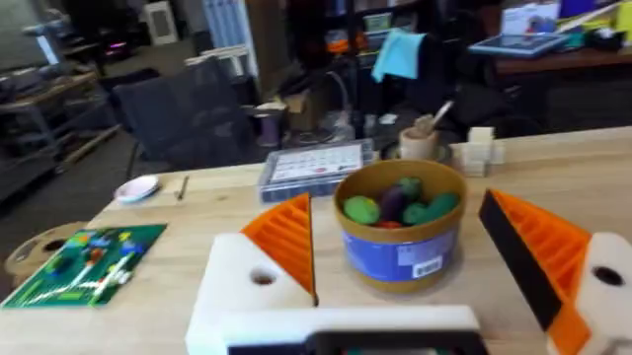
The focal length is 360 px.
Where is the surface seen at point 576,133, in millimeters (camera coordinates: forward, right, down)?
(608, 445, -80)

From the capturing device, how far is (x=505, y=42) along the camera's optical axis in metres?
1.492

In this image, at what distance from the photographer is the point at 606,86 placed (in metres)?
2.770

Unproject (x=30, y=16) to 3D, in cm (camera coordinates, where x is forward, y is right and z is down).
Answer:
(361.7, -285.1, -165.9)

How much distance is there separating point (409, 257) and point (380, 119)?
2.770 metres

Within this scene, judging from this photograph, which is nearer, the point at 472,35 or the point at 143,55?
the point at 472,35

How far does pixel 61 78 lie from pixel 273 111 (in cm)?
243.1

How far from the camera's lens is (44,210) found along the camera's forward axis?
2.747 metres

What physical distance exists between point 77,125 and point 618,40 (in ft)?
15.185

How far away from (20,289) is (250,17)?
322.3 cm

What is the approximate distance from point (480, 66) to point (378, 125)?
0.983 m

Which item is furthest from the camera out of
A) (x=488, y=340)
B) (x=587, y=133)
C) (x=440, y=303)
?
(x=587, y=133)

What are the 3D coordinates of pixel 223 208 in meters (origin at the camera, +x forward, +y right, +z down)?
(0.609, -0.152, 0.047)

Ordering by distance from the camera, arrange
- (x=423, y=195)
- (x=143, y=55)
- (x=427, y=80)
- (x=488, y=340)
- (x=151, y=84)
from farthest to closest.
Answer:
(x=143, y=55)
(x=427, y=80)
(x=151, y=84)
(x=423, y=195)
(x=488, y=340)

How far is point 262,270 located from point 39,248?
3.246 ft

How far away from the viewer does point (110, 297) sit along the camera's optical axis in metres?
0.463

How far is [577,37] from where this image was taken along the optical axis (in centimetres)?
133.9

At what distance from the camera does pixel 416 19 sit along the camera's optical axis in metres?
3.325

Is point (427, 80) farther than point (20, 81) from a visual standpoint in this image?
No

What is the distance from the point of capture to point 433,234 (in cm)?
33.1

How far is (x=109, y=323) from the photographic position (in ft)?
1.391

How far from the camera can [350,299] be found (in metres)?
0.391
